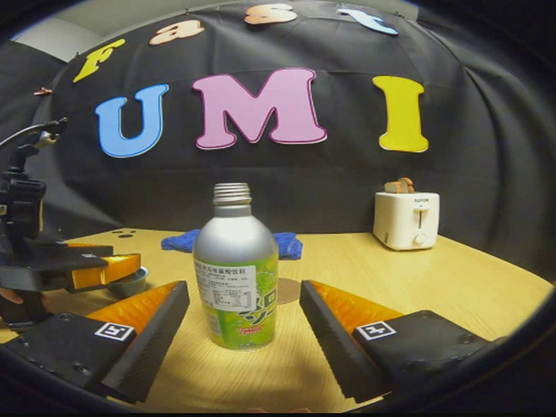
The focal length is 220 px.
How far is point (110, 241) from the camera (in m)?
0.651
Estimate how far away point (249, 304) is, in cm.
16.5
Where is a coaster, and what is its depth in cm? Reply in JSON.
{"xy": [288, 286], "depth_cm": 34.4}
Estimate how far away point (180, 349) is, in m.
0.190
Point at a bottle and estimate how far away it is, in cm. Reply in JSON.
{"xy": [234, 247], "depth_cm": 15.4}
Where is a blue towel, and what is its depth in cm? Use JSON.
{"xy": [175, 242], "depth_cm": 59.4}
